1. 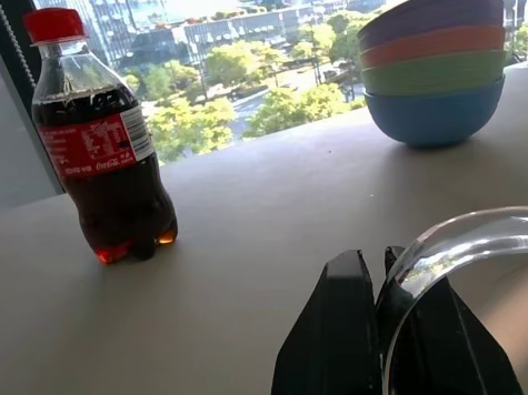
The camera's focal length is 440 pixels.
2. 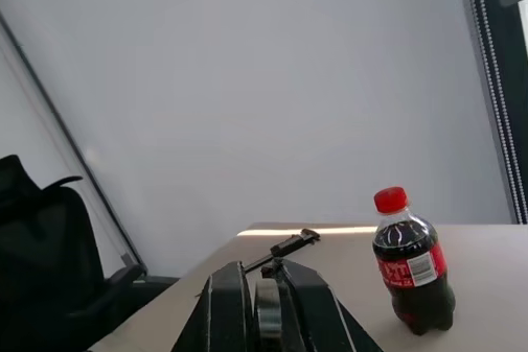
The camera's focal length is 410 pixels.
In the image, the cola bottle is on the right.
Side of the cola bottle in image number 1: left.
